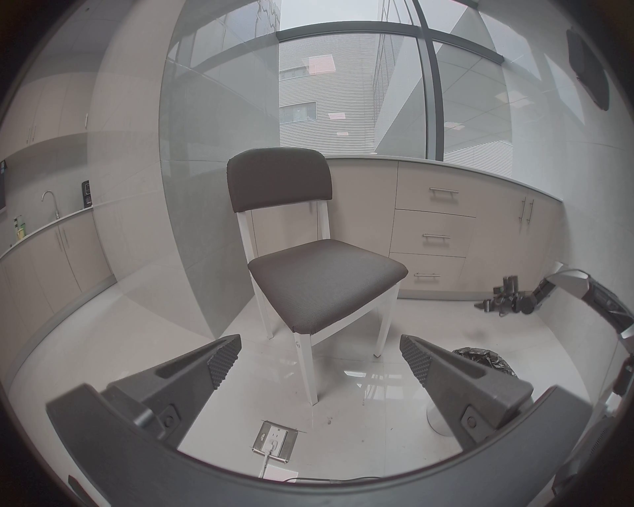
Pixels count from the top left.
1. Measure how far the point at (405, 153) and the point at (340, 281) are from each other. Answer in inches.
~48.1 inches
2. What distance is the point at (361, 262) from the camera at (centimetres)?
~49.5 centimetres
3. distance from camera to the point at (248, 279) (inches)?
~40.0 inches
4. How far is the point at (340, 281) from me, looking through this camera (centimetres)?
~40.9 centimetres
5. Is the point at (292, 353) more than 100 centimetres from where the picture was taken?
no
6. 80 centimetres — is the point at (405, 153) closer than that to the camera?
no
